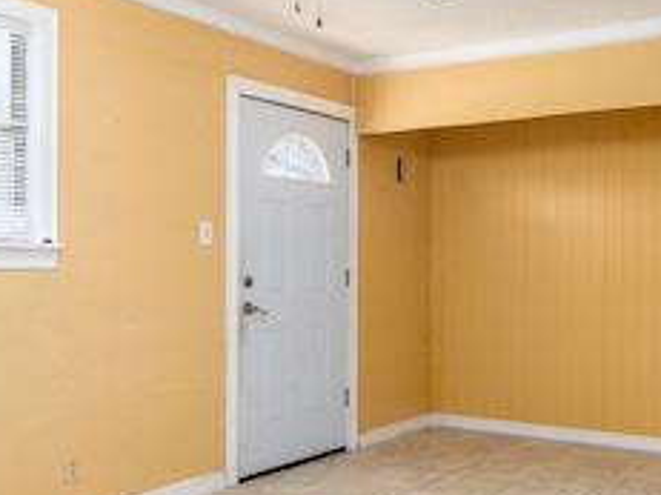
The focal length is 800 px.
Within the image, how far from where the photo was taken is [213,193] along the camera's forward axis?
438 cm

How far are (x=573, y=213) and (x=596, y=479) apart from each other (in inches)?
72.3

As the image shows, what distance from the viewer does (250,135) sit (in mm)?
4608

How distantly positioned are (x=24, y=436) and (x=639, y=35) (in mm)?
3529

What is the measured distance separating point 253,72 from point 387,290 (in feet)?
5.95

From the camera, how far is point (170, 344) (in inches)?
164

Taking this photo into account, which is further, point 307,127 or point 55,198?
point 307,127

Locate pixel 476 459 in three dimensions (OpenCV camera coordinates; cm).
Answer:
(94, 133, 490)

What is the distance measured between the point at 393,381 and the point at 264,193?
177 centimetres

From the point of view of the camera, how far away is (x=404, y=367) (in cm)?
574

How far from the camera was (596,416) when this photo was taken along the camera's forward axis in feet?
16.9

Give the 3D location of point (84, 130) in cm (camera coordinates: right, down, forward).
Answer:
(-106, -52, 382)

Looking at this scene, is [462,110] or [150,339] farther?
[462,110]

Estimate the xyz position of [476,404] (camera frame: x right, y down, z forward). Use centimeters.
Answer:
(110, 116, 576)

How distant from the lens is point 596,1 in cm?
380

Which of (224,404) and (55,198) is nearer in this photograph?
(55,198)

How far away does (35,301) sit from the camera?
365 centimetres

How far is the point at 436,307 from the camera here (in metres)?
5.96

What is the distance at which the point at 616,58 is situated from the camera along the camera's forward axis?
4.19 metres

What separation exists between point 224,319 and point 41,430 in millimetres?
1102

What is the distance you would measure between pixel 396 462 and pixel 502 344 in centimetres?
125
